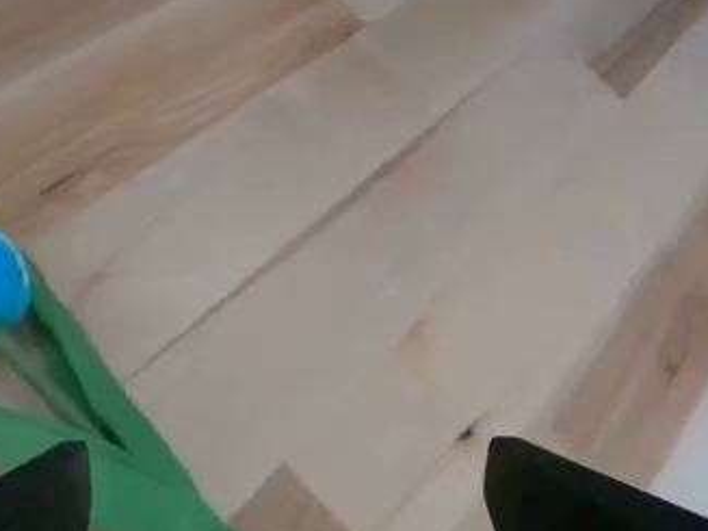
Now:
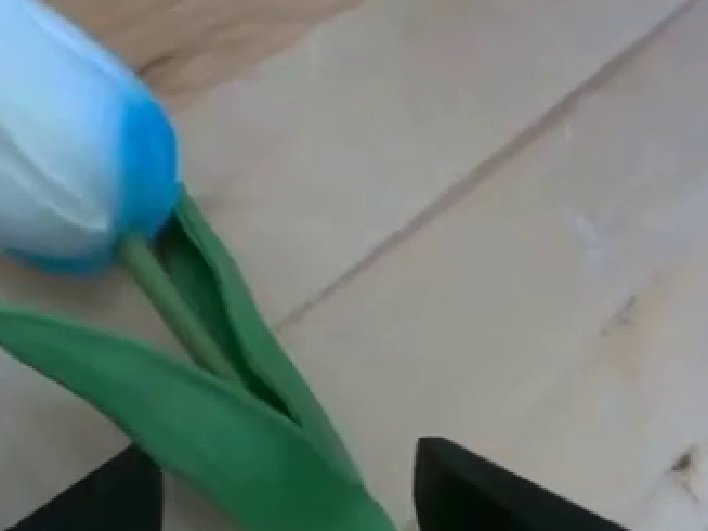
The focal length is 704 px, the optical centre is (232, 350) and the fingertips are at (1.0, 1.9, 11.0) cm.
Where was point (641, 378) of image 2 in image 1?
[429, 377]
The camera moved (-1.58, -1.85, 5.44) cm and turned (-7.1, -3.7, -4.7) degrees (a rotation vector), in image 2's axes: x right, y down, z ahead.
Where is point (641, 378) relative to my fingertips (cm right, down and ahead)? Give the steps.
Match in image 1: (429, 377)
Lens distortion: small
With the camera's turn undone = (429, 377) rotated by (7.1, 3.7, 4.7) degrees = (480, 308)
Disparity in x = 480 - 641 = -161 px
Pixels from centre = 480 - 232 = 248 px
Depth = (focal length * move right - pixels from centre * move ahead) / disparity = (704 * (-1.58) - 248 * 5.44) / (-161) = (-1112.32 - 1349.12) / (-161) = -2461.44 / (-161) = 15.3 cm
Right of the camera = (x - centre x) * depth / focal length = (641 - 232) * 15.3 / 704 = 8.9 cm
Down from the camera = (y - centre y) * depth / focal length = (378 - 350) * 15.3 / 704 = 0.6 cm
From the fingertips = (right, down, depth) - fingertips = (8.9, 0.6, 15.3) - (1.0, 1.9, 11.0) = (7.9, -1.3, 4.3) cm
If I closed now, would that point be between the fingertips? no
